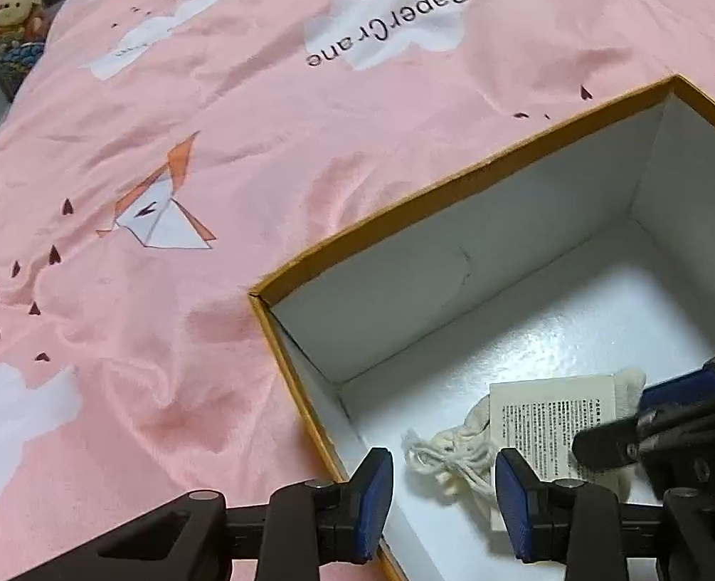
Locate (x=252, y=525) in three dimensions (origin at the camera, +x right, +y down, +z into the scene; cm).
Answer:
(-2.1, 4.3, 9.2)

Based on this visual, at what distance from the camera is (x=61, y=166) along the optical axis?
1.359 feet

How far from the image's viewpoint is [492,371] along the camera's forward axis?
0.853 feet

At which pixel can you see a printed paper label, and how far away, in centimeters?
[546, 422], 20.5 centimeters

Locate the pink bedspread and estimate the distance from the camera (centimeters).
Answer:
(168, 160), 39.0 centimeters

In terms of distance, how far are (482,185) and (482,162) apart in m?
0.011

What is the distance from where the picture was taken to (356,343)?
0.805ft

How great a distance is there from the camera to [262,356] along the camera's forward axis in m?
0.271

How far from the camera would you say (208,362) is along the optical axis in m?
0.269

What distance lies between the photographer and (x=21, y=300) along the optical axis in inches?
12.98

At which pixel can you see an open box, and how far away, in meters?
[581,122], 0.196 meters

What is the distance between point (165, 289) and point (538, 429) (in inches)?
8.68

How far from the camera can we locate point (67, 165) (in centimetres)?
41.3

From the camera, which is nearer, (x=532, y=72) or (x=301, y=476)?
(x=301, y=476)

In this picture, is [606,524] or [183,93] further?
[183,93]

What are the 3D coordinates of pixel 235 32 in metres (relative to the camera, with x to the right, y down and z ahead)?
(-0.128, -0.254, 0.476)

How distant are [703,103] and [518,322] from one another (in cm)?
14.5

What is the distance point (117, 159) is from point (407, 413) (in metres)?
0.323

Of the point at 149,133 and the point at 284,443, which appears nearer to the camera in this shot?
the point at 284,443

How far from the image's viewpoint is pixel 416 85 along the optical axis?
0.425 m
